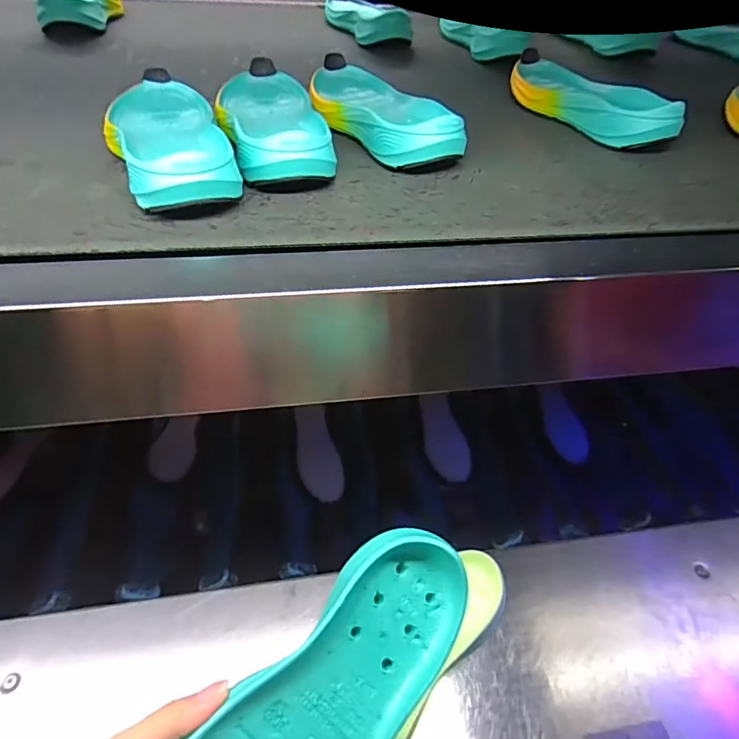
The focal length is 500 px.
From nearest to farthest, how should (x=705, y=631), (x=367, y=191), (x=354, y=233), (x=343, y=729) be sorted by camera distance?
(x=343, y=729), (x=354, y=233), (x=367, y=191), (x=705, y=631)

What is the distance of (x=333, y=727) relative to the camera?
25.9 cm

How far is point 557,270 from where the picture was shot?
31.0 cm

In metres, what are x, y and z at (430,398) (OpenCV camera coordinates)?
(0.094, 0.044, 0.776)

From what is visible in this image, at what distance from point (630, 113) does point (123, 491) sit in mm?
733

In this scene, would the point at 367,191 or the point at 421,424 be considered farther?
the point at 421,424

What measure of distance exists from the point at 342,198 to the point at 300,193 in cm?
3.2

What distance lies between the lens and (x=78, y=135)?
1.405ft

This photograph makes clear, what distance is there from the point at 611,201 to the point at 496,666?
18.45 inches

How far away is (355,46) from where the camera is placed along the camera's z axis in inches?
27.04

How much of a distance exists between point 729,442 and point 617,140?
0.59 meters

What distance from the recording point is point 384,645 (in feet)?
0.92

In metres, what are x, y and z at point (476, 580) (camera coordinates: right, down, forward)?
(0.118, 0.233, 0.556)

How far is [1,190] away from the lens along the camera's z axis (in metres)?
0.35

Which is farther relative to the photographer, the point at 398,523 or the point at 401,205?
the point at 398,523

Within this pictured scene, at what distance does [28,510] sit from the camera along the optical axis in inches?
24.95

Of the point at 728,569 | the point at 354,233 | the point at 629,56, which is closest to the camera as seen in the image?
the point at 354,233

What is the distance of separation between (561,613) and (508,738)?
5.68 inches

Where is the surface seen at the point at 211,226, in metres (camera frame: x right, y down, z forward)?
(-0.104, -0.095, 0.333)

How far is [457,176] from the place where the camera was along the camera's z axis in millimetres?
412

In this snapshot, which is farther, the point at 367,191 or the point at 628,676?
the point at 628,676

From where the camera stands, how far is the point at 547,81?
1.875 feet

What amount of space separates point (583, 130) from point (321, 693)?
516 mm
